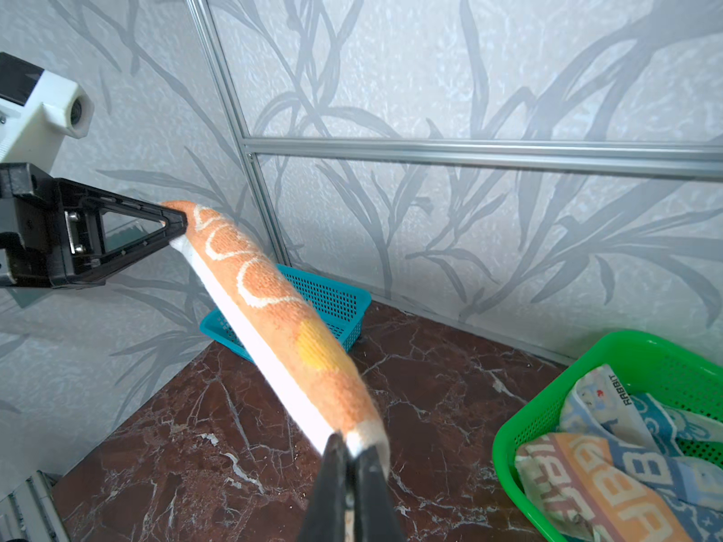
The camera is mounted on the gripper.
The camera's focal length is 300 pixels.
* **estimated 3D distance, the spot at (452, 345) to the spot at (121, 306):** 75 centimeters
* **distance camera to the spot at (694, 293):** 49 centimeters
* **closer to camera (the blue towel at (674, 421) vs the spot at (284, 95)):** The blue towel at (674, 421)
